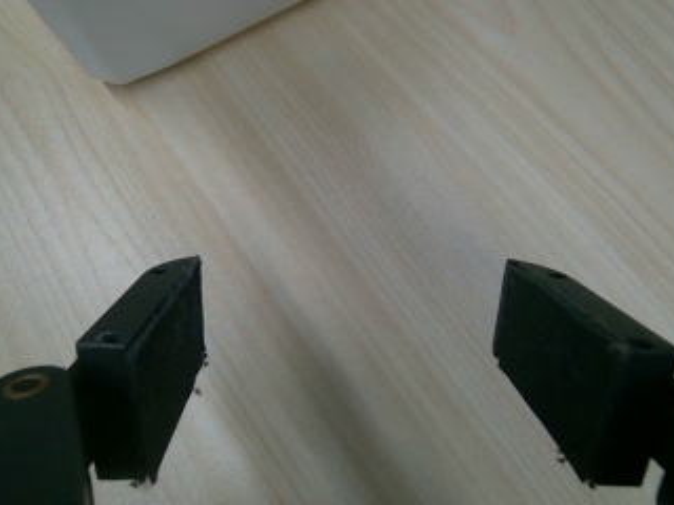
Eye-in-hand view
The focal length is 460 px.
The z-distance from the camera to pixel (295, 442) is 141 mm.
The range from the camera to pixel (517, 57) is 180 mm.
From the viewpoint of this photo, pixel (152, 419) is 71 mm away.
In this image, the depth of pixel (418, 379) is roughly 148 mm.
In this image, the depth of pixel (114, 415) is roughly 66 mm.
In camera coordinates, pixel (590, 417) has a depth of 76 mm.
Pixel (666, 365) appears at a camera distance of 69 mm.
